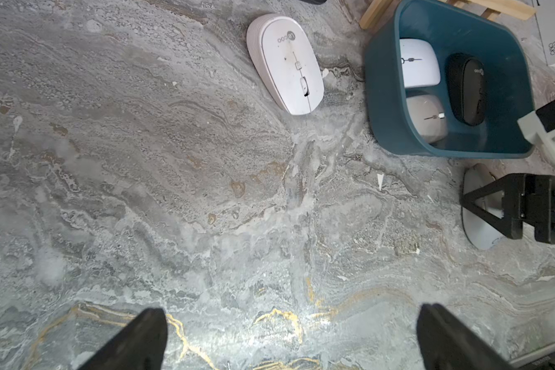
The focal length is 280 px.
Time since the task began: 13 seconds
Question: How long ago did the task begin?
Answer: 13 seconds ago

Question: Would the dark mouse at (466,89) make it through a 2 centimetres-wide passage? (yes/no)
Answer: no

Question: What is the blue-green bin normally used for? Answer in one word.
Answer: Storage

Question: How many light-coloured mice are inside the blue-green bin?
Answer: Two

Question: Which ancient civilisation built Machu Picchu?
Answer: The Inca

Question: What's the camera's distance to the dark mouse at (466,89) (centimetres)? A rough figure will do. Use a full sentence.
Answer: Seen from the camera, the dark mouse at (466,89) lies at a depth of 37 centimetres.

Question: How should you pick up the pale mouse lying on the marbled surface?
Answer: Grip it gently by its two long sides, without pressing its buttons.

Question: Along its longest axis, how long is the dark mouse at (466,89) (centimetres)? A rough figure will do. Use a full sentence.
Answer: The longest measurement of the dark mouse at (466,89) is around 9 centimetres.

